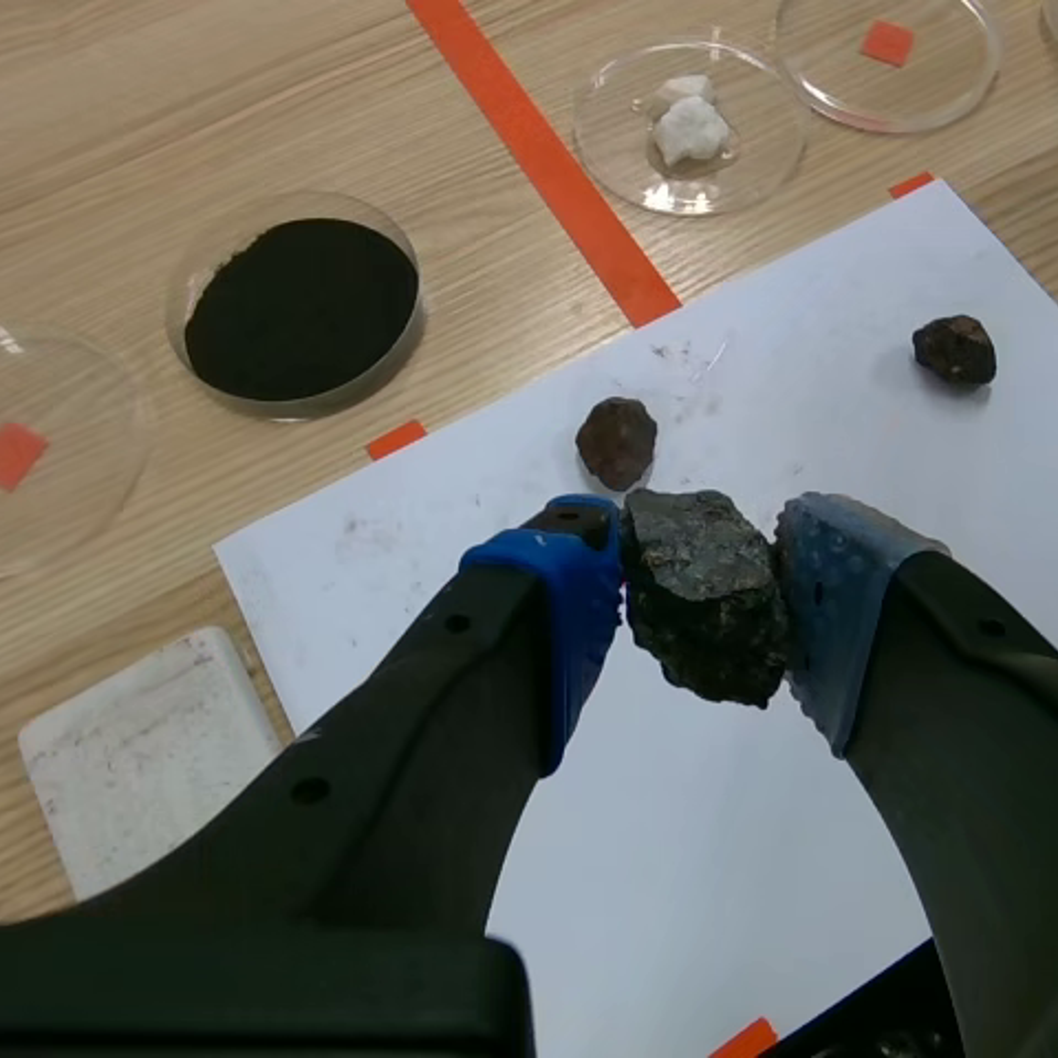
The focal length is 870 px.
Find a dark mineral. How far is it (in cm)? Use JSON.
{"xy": [706, 620], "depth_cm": 13.0}
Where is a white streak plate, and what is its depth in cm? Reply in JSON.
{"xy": [144, 761], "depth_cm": 23.6}
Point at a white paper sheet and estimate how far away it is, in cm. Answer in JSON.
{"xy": [1015, 574], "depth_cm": 27.1}
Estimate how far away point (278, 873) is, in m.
0.067
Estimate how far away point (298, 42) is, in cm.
35.3
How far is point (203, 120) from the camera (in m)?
0.338
